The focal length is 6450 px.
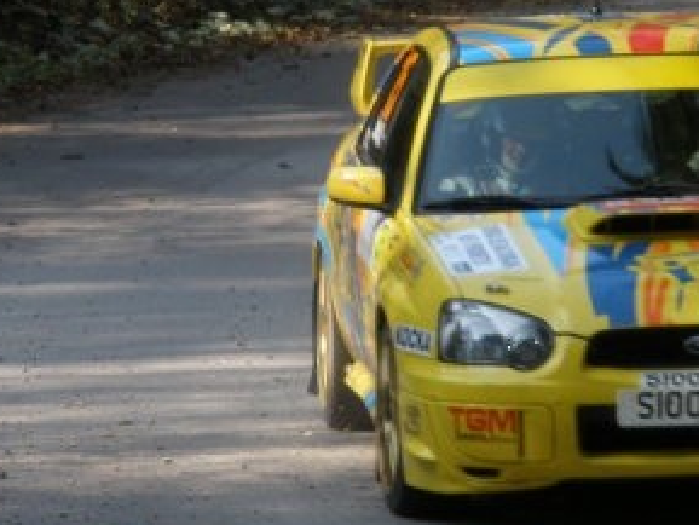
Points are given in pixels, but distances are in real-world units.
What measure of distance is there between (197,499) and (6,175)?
16.4 meters

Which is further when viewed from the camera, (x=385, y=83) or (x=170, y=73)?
(x=170, y=73)

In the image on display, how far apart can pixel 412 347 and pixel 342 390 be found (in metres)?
3.75

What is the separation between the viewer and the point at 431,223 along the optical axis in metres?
21.5

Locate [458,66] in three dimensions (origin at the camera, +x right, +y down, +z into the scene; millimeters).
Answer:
(389, -700, 23060)

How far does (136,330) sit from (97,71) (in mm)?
17464

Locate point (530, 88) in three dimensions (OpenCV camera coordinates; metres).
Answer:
(0.64, -0.61, 22.63)

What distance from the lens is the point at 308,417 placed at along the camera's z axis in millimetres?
24695

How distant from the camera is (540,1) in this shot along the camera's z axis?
53918 millimetres

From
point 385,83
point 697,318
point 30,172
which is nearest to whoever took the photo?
point 697,318

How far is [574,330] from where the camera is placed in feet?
64.9

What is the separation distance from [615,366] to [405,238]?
1.81 meters

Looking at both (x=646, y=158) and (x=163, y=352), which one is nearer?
(x=646, y=158)

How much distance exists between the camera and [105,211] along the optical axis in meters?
35.4

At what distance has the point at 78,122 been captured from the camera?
42.0m

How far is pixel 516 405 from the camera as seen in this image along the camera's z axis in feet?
65.1

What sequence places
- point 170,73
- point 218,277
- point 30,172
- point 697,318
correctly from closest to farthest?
point 697,318
point 218,277
point 30,172
point 170,73

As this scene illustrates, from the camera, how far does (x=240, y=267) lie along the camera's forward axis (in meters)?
31.8

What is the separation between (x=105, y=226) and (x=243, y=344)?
6.84 meters

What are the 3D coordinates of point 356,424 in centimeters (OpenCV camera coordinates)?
(3, 61, 2432)

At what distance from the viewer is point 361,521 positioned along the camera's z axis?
20.9 m

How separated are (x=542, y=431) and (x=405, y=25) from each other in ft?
102

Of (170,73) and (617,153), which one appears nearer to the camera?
(617,153)
